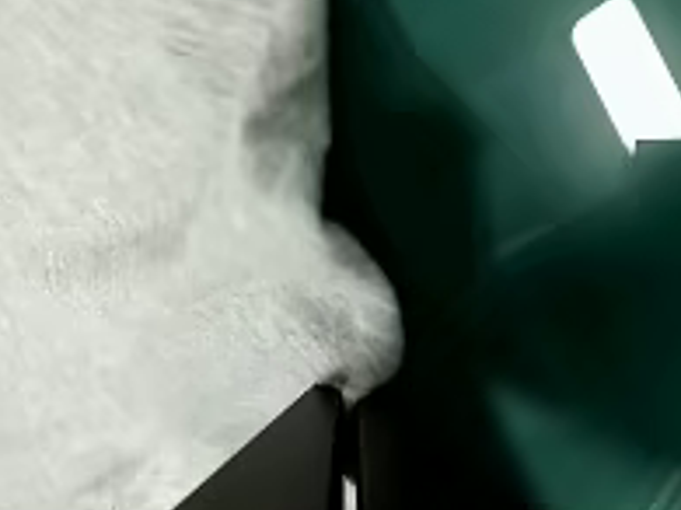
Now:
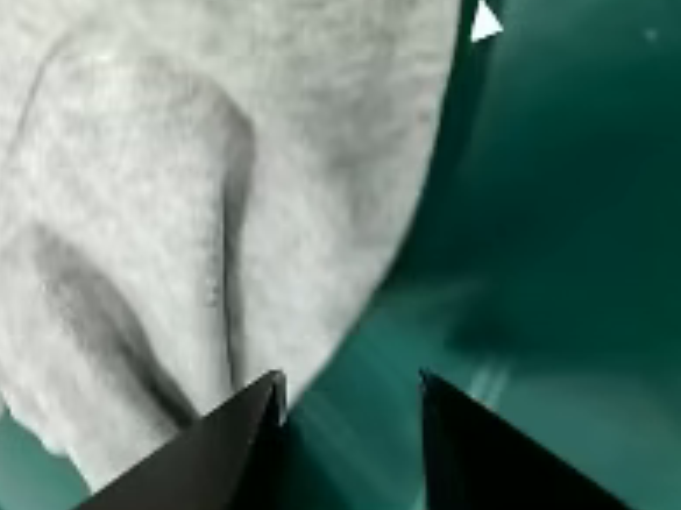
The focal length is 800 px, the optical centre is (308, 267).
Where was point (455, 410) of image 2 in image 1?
on the gripper
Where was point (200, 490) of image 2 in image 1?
on the gripper
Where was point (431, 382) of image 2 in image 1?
on the gripper
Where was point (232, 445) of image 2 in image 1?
on the gripper
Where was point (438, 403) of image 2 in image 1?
on the gripper
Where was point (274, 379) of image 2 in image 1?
on the gripper
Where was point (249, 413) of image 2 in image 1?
on the gripper
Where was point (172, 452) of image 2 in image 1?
on the gripper
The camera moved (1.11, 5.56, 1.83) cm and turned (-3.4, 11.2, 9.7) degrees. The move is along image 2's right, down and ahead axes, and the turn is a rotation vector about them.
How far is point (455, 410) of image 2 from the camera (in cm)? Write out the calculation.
In image 1: it moves with the camera, so can't triangulate
Estimated depth ≈ 14.1 cm
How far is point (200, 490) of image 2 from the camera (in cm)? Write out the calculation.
In image 1: it moves with the camera, so can't triangulate
Estimated depth ≈ 11.3 cm
